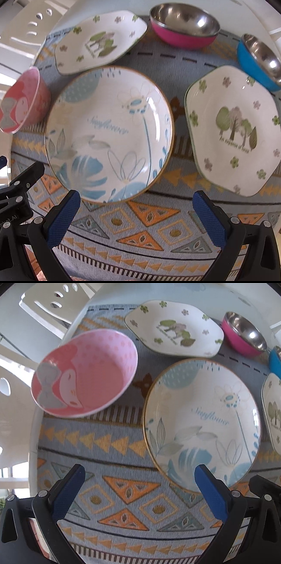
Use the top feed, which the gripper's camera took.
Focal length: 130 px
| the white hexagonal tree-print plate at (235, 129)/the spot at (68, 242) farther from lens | The spot at (68, 242). |
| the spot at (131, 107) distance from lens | 0.19 meters. |
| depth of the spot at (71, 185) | 0.17 meters. |
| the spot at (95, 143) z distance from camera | 0.19 meters. |
